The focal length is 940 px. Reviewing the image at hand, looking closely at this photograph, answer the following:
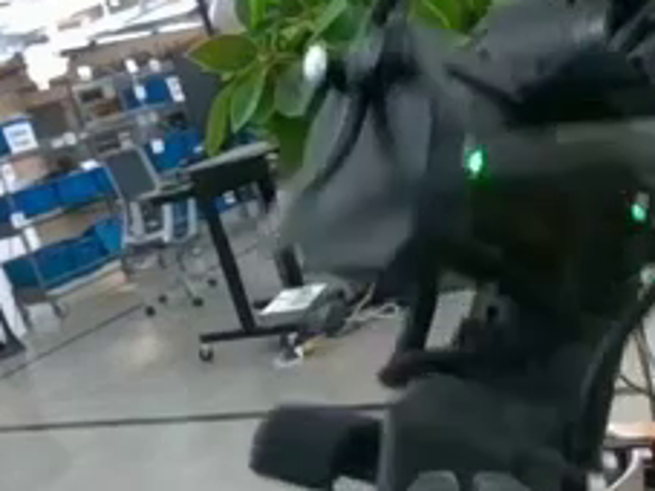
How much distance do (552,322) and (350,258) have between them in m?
0.077

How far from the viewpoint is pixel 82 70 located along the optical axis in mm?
6256

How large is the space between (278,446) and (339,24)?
208 millimetres

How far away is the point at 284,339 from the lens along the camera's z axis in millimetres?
5169

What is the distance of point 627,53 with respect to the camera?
1.024 ft

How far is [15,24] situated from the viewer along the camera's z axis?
6069 millimetres

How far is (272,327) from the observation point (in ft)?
16.834

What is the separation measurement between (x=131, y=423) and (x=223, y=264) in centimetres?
131.0

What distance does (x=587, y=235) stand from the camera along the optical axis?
301 millimetres

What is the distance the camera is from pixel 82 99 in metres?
6.289

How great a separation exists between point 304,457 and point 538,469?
4.15 inches

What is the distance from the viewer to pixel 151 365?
535.7cm

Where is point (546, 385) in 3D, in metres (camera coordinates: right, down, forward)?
(0.072, 0.046, 0.300)

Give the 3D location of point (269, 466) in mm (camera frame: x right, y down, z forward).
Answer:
(-22, 84, 350)

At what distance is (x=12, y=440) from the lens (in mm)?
4658

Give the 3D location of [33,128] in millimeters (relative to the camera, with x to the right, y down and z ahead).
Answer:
(-1878, -732, 6216)

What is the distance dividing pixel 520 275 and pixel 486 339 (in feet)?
0.094
